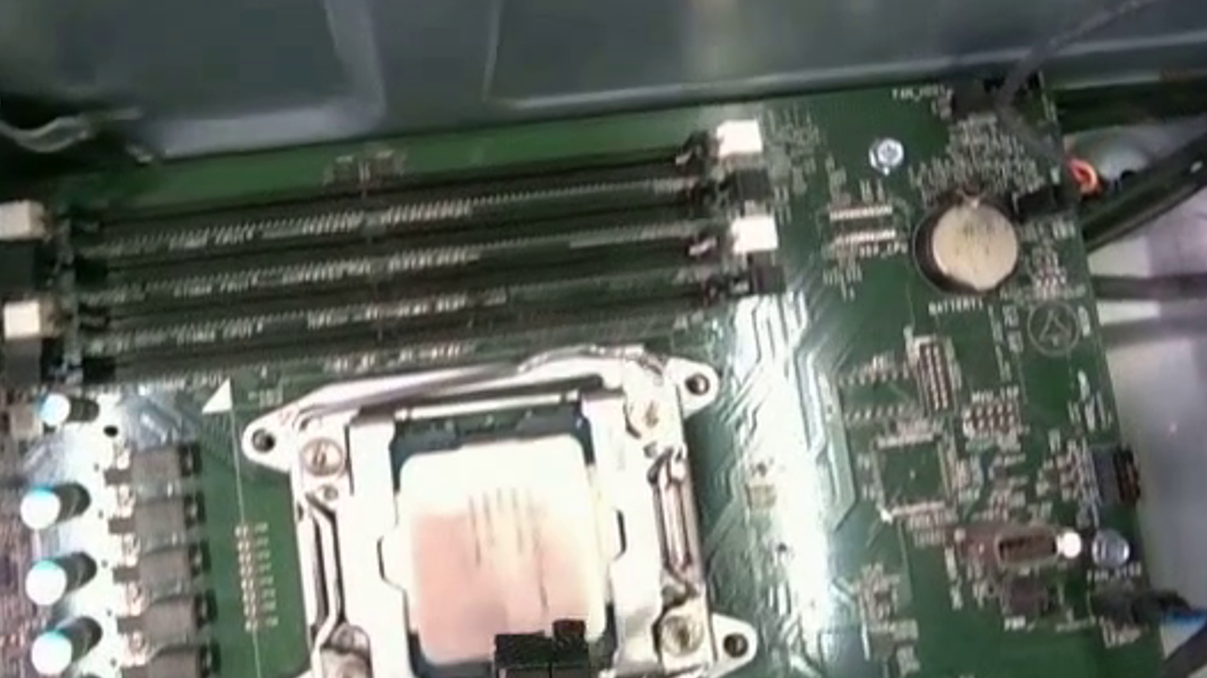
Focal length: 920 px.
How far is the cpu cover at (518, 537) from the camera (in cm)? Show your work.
Real size ≈ 8.3 cm
Opposite edges: (299, 567), (695, 514)
Apparent size = √((695 − 299)² + (567 − 514)²) = 400 px
Distance from the camera = focal length × real size / apparent size = 920 × 8.3 / 400 = 19.1 cm
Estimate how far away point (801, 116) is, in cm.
20.9
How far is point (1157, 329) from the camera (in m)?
0.225
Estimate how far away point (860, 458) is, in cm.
20.1
